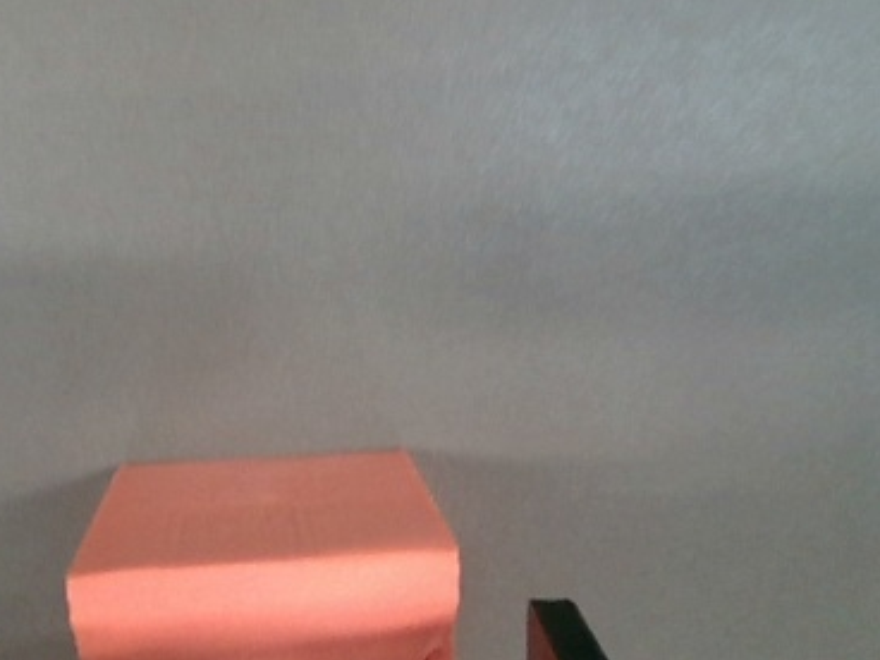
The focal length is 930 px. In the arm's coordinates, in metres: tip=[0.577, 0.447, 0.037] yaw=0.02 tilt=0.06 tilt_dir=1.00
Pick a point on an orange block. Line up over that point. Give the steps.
Orange block: pixel (264, 651)
Where the gripper would land: (255, 620)
Gap right in the image ≈ 0.001 m
Gap up in the image ≈ 0.004 m
Image right, in the arm's axes = (cos(yaw), sin(yaw)) = (cos(0.02), sin(0.02)) = (1.000, 0.020)
Image up, in the arm's axes = (-sin(yaw), cos(yaw)) = (-0.020, 1.000)
Move = gap right · image right + gap up · image up = 0.001 · (1.000, 0.020) + 0.004 · (-0.020, 1.000) = (0.001, 0.004) m
Target = tip + move = (0.577, 0.447) + (0.001, 0.004) = (0.578, 0.451) m
Distance to move = √(0.001² + 0.004²) = 0.004 m
Lined up already (within 0.02 m)? 0.004 < 0.02, so yes
